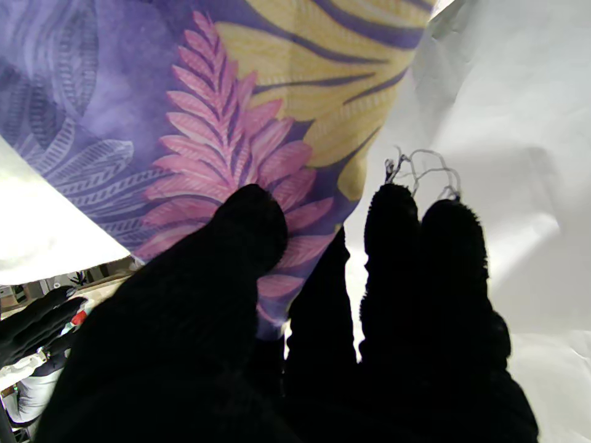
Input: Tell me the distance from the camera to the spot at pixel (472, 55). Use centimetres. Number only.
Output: 58.2
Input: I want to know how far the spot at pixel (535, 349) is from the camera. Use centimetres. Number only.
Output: 54.0
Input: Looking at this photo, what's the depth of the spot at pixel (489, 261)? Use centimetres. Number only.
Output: 60.5
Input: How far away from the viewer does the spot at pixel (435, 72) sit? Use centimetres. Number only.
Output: 63.7
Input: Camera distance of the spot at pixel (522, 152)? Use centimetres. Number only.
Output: 56.6
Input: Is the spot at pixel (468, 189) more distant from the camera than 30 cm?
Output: yep
